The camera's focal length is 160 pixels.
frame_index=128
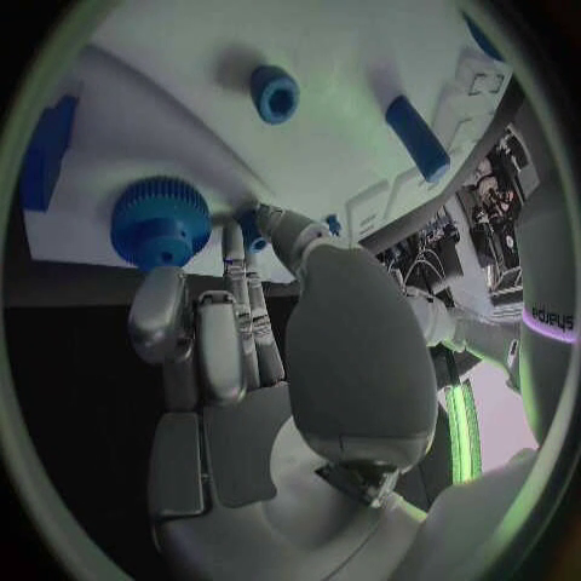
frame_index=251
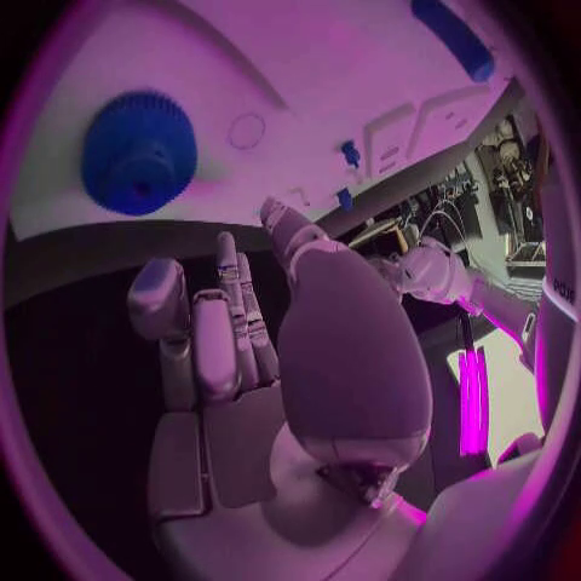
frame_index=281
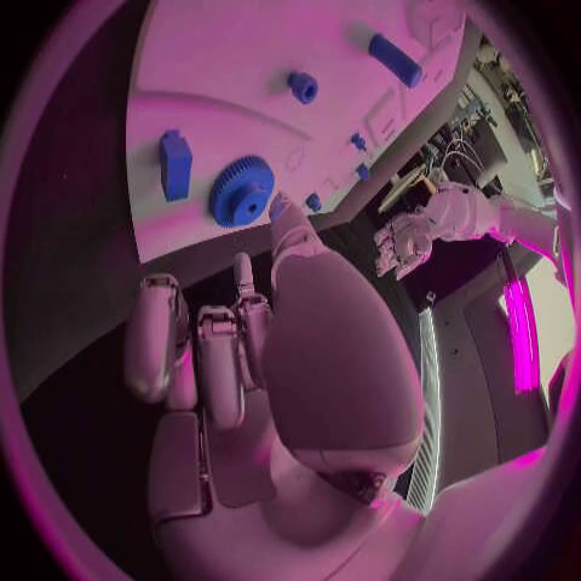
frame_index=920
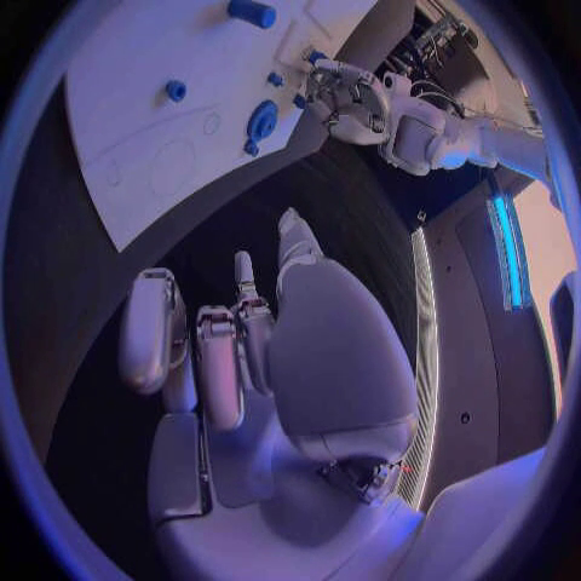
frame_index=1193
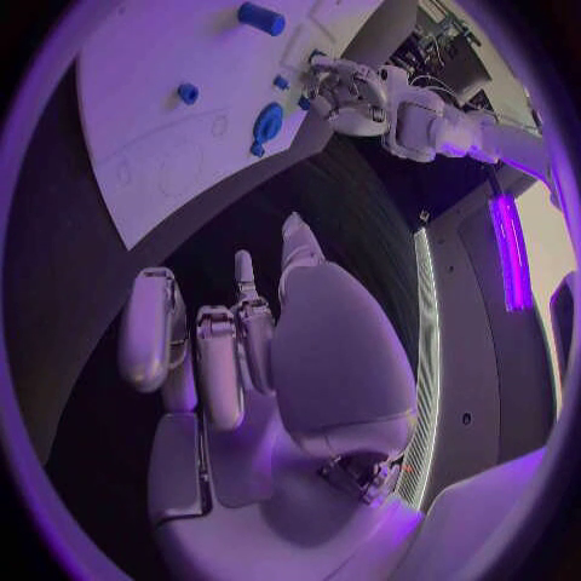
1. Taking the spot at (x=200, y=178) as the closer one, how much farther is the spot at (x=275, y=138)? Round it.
Estimated 0.09 m.
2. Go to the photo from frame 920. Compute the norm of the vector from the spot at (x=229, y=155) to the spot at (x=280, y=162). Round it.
Around 0.26 m, point to point.
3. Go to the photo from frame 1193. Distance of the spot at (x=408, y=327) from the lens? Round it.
I'd estimate 1.24 m.
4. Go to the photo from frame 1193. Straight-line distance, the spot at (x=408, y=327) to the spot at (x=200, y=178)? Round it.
It's about 1.68 m.
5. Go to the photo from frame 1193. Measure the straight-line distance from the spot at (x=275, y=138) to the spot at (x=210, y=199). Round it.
roughly 0.17 m
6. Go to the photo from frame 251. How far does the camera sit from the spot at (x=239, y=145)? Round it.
I'd estimate 0.09 m.
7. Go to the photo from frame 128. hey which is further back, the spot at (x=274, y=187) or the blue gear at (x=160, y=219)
Probably the spot at (x=274, y=187).
